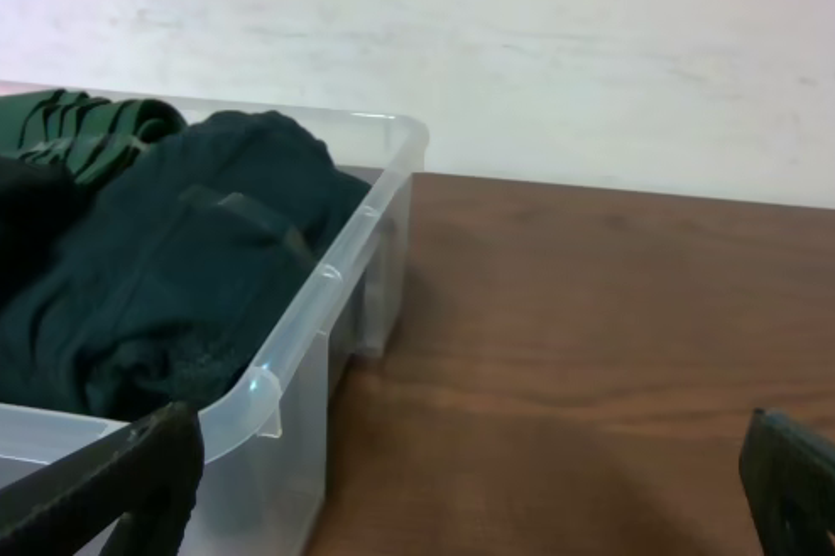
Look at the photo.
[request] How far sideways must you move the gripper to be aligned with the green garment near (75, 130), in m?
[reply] left 0.233 m
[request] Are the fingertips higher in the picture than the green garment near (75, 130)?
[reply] no
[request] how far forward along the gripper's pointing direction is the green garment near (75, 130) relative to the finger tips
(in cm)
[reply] 24.5 cm
